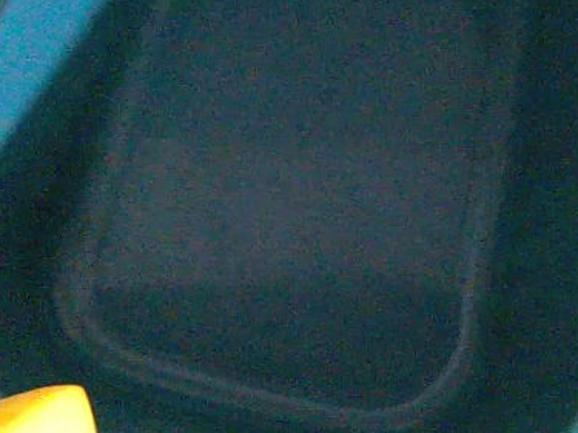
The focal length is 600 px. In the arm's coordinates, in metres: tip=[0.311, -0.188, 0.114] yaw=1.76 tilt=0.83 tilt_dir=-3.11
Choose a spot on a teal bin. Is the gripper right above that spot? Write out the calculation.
Teal bin: pixel (0, 99)
Going straight down, the gripper lands at: (301, 417)
Error right in the image ≈ -0.080 m
Error up in the image ≈ 0.074 m
Image right, in the arm's axes = (cos(yaw), sin(yaw)) = (cos(1.76), sin(1.76)) = (-0.188, 0.982)
Image up, in the arm's axes = (-sin(yaw), cos(yaw)) = (-0.982, -0.188)
Move = error right × image right + error up × image up = -0.080 × (-0.188, 0.982) + 0.074 × (-0.982, -0.188) = (-0.058, -0.092) m
New position = tip + move = (0.311, -0.188) + (-0.058, -0.092) = (0.253, -0.280) m
Length of the move = √((-0.058)² + (-0.092)²) = 0.109 m
Lined up (within 0.02 m)? 0.109 ≥ 0.02, so no
